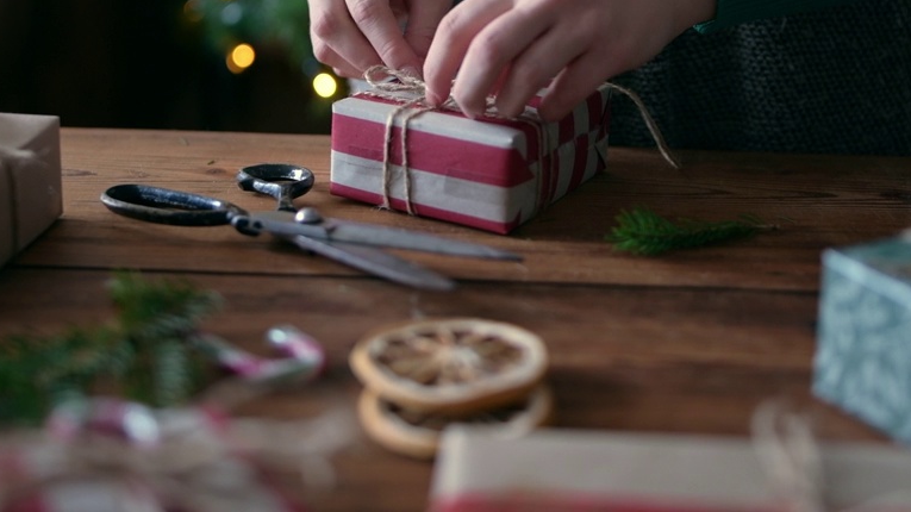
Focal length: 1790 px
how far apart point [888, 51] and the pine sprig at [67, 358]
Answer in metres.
Estimated: 0.655 metres.
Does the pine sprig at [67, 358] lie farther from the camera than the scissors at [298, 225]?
no
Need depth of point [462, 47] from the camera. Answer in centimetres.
I'd estimate 92.4 centimetres.
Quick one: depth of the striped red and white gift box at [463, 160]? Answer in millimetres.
Its depth is about 928 millimetres.
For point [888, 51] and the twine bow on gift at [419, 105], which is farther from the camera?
Point [888, 51], I'd say.
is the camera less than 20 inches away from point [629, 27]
no
